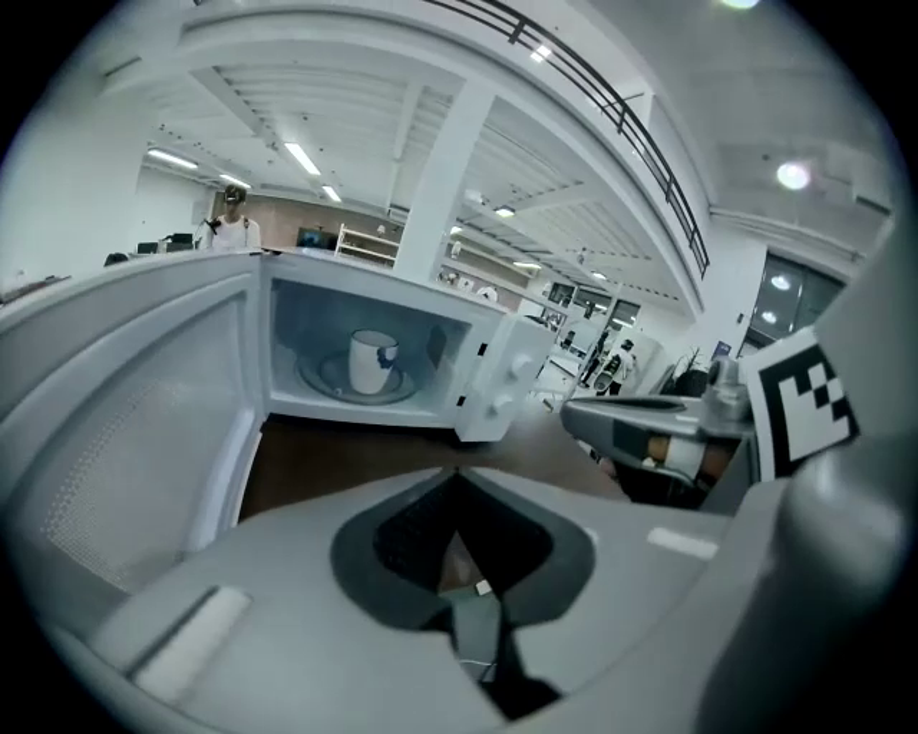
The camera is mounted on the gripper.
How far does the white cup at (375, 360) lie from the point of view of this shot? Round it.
The depth is 0.31 m.
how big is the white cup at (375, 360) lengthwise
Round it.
I'd say 0.10 m.
